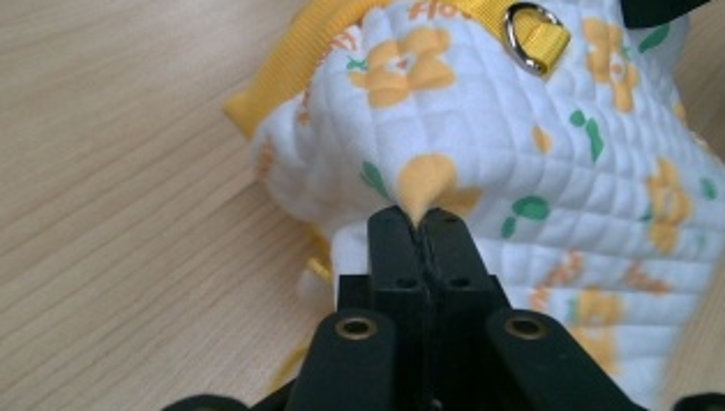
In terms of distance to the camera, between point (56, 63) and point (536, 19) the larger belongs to point (56, 63).
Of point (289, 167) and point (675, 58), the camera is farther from point (675, 58).
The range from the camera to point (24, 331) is 164 millimeters.
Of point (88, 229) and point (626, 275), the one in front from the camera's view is point (626, 275).
